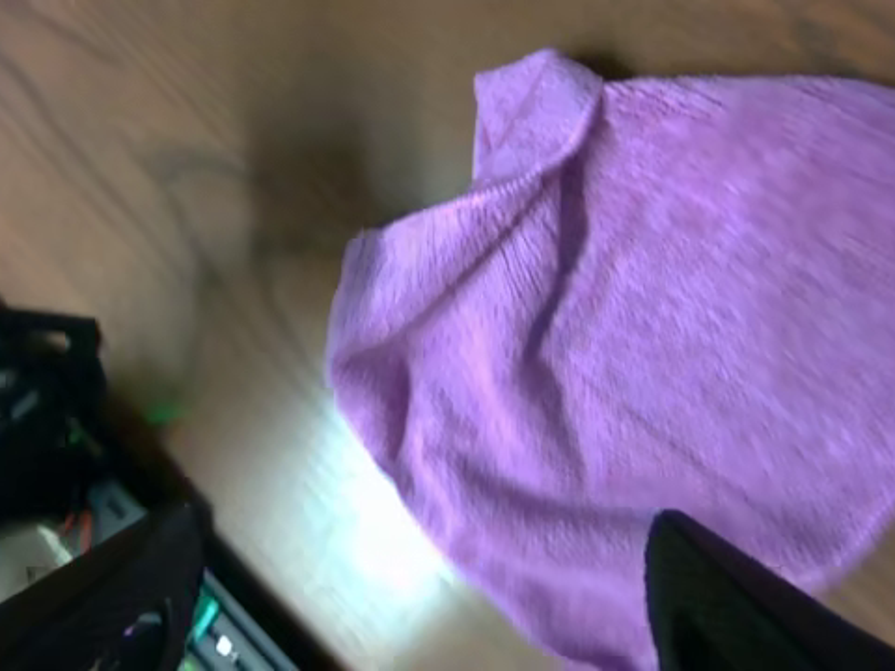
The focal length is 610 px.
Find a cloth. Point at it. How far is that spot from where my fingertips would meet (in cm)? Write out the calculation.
Where the fingertips would meet: pixel (416, 554), depth ≈ 9.5 cm
Cloth: pixel (690, 325), depth ≈ 26.5 cm
Forward = object depth - fingertip depth = 26.5 - 9.5 = 17.0 cm
Right of the fingertips ≈ 12.0 cm
Down from the fingertips ≈ -3.8 cm
Total distance = √(forward² + right² + down²) = √(17.0² + 12.0² + (-3.8)²) = 21.2 cm
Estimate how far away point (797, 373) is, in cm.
25.1
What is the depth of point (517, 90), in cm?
24.9
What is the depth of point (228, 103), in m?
0.351
